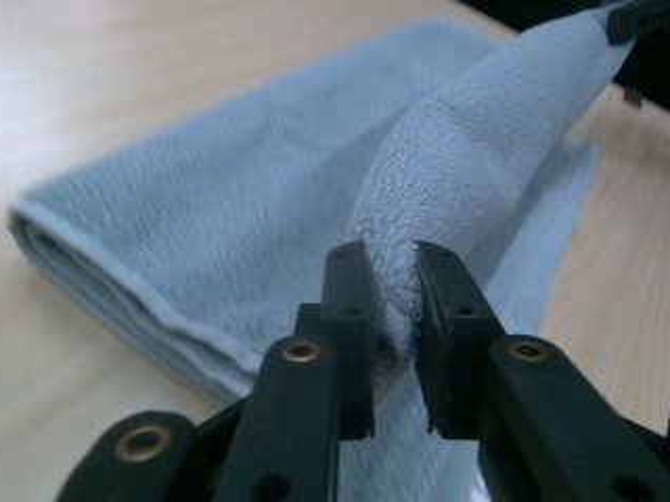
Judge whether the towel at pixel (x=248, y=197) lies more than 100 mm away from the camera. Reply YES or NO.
YES
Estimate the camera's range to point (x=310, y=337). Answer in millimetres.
Its depth is about 73 mm.
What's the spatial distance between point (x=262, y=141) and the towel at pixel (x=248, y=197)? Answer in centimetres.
They're about 5.1 cm apart.
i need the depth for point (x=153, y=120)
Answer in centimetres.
About 27.9 cm.
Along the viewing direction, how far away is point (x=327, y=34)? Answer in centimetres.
Somewhere near 43.1 cm.
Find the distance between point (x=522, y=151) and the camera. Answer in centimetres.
19.8 cm.
